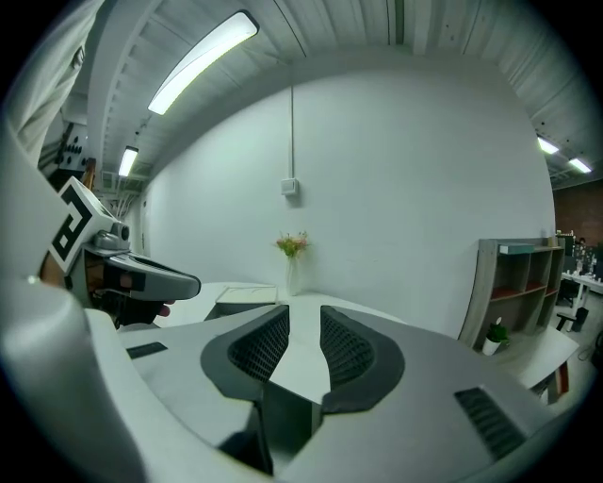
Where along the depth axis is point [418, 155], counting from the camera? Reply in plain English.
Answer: 52.7 cm.
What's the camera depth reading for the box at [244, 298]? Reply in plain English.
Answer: It's 52.7 cm away.
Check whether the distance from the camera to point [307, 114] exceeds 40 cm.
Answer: Yes
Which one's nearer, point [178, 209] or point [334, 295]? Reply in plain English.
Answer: point [334, 295]
